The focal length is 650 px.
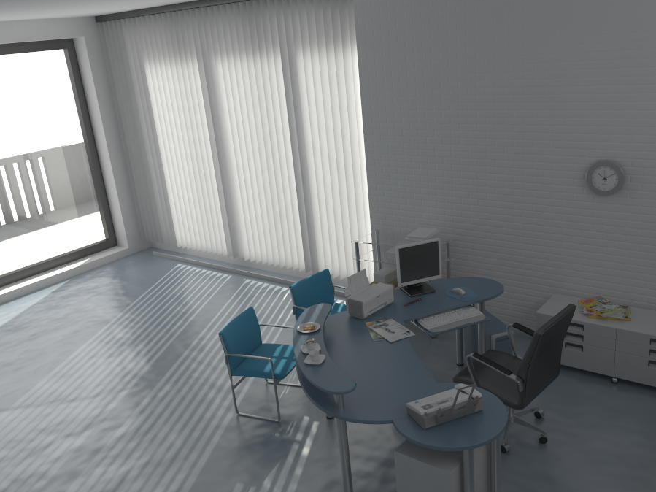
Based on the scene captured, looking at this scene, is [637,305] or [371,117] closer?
[637,305]

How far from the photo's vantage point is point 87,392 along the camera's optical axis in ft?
18.5

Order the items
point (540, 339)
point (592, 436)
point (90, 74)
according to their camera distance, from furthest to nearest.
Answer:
point (90, 74) → point (592, 436) → point (540, 339)

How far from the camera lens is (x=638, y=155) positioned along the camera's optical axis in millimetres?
4792

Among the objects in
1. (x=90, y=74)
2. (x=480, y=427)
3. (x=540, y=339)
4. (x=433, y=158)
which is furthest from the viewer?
(x=90, y=74)

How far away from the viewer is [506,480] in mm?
4049

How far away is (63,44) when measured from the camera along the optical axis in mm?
8404

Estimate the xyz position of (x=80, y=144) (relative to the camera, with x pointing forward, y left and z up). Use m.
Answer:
(8.85, 3.36, 1.38)

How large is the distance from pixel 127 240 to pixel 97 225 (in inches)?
18.2

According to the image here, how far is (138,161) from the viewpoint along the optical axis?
350 inches

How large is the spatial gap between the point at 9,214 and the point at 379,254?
4.93 m

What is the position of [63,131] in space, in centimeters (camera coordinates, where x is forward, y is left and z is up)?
(863, 351, 151)

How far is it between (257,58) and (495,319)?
376 cm

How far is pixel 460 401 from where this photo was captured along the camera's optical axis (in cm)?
345

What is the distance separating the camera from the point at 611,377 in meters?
5.06

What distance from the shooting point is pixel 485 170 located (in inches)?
221

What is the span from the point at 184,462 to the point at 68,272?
4834 millimetres

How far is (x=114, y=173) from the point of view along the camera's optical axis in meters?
8.93

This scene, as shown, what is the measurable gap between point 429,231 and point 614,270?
159 centimetres

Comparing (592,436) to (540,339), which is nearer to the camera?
(540,339)

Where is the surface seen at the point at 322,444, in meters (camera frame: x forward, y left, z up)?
(4.59, 0.04, -1.42)

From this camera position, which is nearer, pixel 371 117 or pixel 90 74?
pixel 371 117

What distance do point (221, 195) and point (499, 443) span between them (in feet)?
17.4
